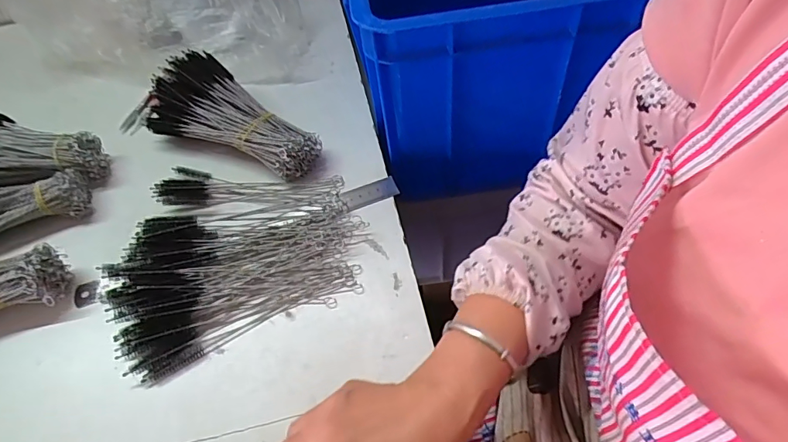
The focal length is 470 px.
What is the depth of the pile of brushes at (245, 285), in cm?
46.5
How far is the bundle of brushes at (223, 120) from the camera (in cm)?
53.4
